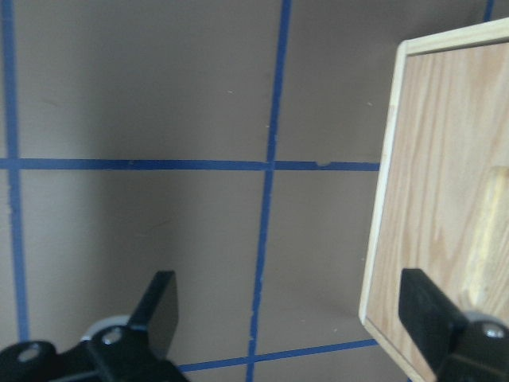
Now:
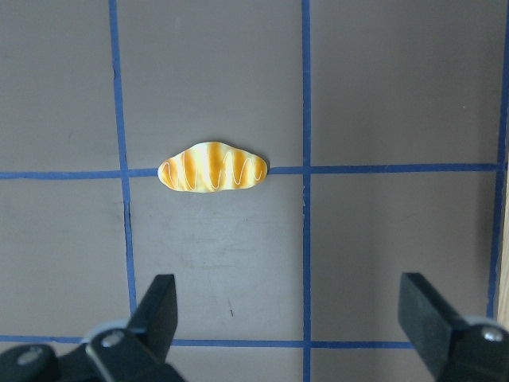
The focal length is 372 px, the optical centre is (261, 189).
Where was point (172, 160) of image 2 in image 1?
out of view
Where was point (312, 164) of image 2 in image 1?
[21, 155]
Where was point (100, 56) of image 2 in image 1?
out of view
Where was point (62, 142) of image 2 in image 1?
out of view
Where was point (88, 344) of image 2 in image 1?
on the gripper
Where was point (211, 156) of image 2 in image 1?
out of view
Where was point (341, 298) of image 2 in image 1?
[79, 328]
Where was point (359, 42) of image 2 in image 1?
out of view
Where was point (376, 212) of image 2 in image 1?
[120, 219]
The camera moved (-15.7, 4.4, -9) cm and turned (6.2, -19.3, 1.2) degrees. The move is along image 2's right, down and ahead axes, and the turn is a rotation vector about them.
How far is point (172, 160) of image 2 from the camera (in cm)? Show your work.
Match in image 1: out of view, so can't triangulate
Depth ≈ 46.6 cm
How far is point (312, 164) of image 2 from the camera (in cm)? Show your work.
Match in image 1: (21, 155)
Lens distortion: small
Without the rotation = (21, 155) rotated by (-6.2, 19.3, -1.2) degrees = (172, 201)
Disparity in x = 172 − 312 = -140 px
Pixels from centre = 172 − 261 = -89 px
Depth = (focal length × move right − pixels from centre × move ahead) / disparity = (372 × (-15.7) − (-89) × (-9)) / (-140) = (-5840.4 − 801) / (-140) = -6641.4 / (-140) = 47.4 cm
